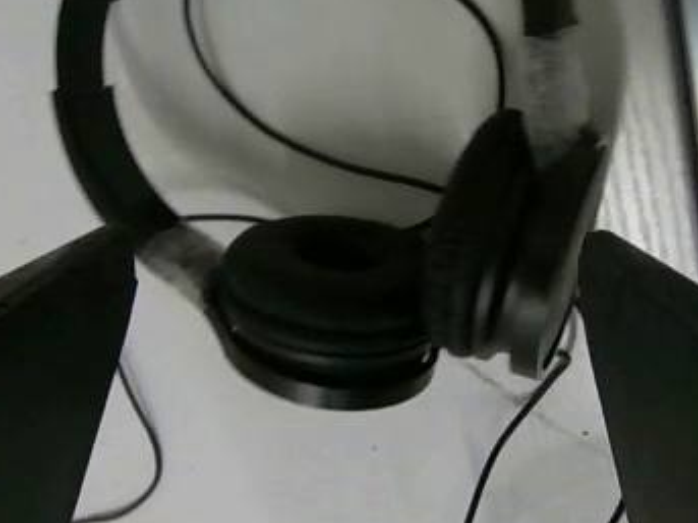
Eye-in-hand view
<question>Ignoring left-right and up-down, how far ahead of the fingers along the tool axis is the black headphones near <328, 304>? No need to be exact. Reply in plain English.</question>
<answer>Projected onto the approach axis, the distance from the fingertips to the black headphones near <328, 304> comes to 2 cm.</answer>
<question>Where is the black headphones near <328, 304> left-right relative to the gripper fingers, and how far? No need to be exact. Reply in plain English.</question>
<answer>Taken left-right from the claw, the black headphones near <328, 304> are located 1 cm to the left.</answer>
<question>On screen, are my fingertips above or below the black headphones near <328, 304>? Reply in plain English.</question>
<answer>In the image, the fingertips are above the black headphones near <328, 304>.</answer>
